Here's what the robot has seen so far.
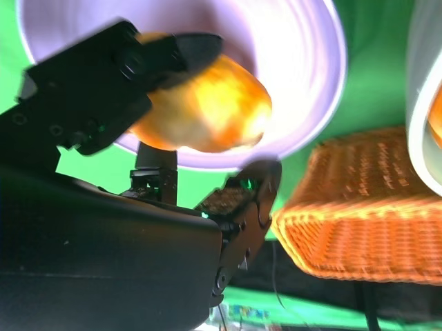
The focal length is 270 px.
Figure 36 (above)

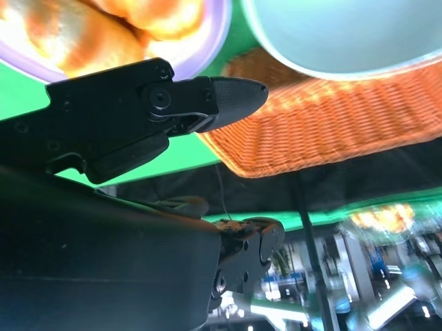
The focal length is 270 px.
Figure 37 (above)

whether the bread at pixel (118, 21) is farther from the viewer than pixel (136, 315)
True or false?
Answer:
true
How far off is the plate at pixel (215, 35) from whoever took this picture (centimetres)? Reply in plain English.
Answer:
The camera is 24.8cm from the plate at pixel (215, 35).
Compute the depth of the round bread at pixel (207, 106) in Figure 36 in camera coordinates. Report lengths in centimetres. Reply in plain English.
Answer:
Looks like 11.0cm.
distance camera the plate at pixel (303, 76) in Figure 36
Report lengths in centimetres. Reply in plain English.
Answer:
The camera is 18.1cm from the plate at pixel (303, 76) in Figure 36.
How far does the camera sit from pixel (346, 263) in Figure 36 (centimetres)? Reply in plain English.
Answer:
The camera is 30.7cm from pixel (346, 263) in Figure 36.
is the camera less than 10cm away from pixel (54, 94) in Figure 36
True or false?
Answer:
true
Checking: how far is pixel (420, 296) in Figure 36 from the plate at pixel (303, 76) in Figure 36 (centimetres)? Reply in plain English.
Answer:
I'd say 71.5cm.
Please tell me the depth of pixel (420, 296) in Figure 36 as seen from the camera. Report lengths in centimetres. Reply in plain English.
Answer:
Estimated at 63.0cm.
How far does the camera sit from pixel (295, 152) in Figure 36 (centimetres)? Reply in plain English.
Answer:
It's about 26.2cm away.
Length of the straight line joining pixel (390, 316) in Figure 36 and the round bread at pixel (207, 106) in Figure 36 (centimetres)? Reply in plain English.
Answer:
Looks like 75.9cm.
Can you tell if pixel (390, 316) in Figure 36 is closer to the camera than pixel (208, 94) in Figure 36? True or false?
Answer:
false
